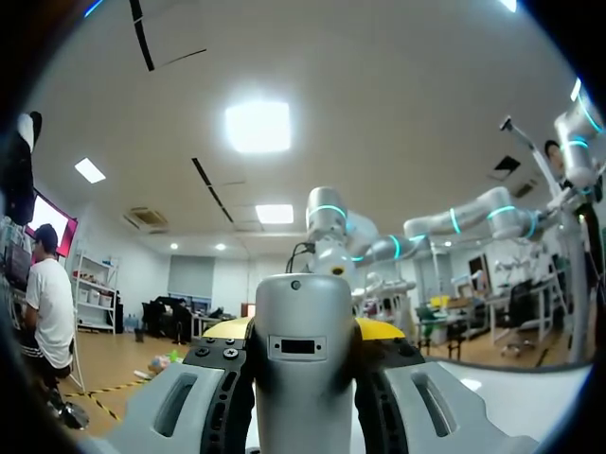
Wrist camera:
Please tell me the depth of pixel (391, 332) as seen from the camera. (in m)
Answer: 0.08 m
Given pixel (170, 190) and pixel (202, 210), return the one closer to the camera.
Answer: pixel (170, 190)
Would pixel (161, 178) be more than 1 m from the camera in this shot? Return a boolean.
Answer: true
